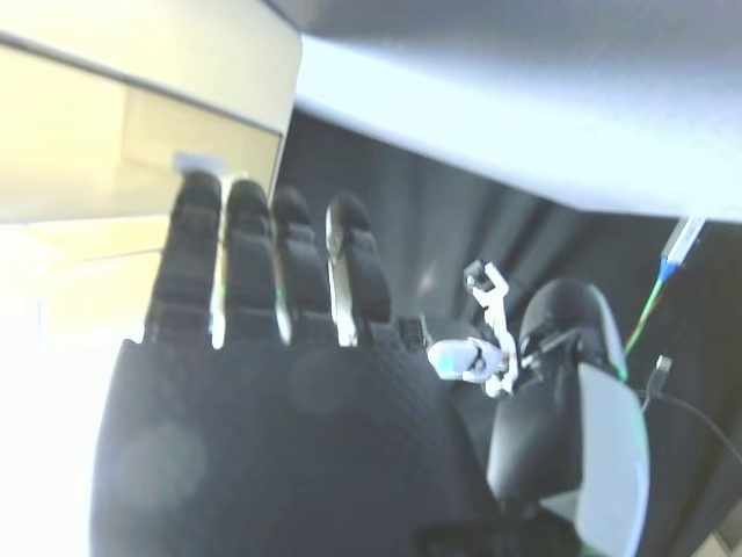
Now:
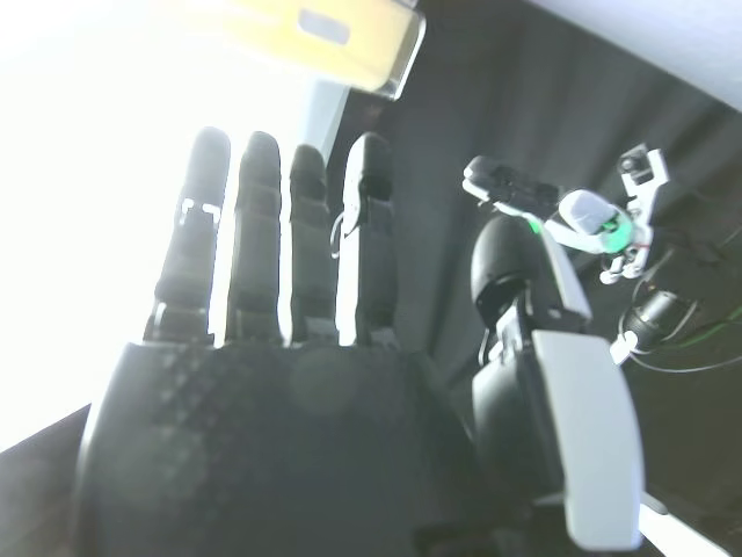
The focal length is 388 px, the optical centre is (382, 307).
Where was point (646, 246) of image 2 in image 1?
[514, 354]
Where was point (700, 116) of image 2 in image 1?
[531, 209]
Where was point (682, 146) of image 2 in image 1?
[525, 235]
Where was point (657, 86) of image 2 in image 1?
[491, 191]
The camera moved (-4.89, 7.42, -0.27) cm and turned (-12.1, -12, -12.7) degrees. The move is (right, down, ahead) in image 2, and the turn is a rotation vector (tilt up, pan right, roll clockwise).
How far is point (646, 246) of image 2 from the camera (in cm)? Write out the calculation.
In image 1: (514, 354)
Lens distortion: small
Without the rotation = (514, 354) rotated by (12.1, 12, 12.7) degrees = (604, 313)
Parallax in y = 313 − 246 = 67 px
Pixels from centre = 313 − 307 = 6 px
Depth = (focal length × move down − pixels from centre × move ahead) / parallax = (388 × 7.42 − 6 × (-0.27)) / 67 = (2878.96 − (-1.62)) / 67 = 2880.58 / 67 = 43.0 cm
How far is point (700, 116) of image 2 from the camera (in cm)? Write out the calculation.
In image 1: (531, 209)
Lens distortion: too large to triangulate
Depth ≈ 68.0 cm
